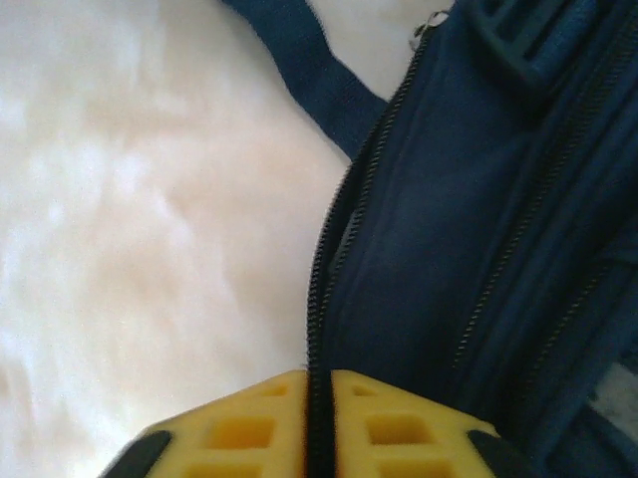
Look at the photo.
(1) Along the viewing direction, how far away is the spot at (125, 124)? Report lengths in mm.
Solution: Its depth is about 141 mm.
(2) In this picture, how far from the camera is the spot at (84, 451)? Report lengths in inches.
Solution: Maybe 4.7 in.
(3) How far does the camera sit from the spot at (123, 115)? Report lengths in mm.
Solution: Roughly 142 mm.
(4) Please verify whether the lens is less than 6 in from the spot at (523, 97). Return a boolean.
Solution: True
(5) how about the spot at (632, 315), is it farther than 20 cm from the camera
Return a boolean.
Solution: False
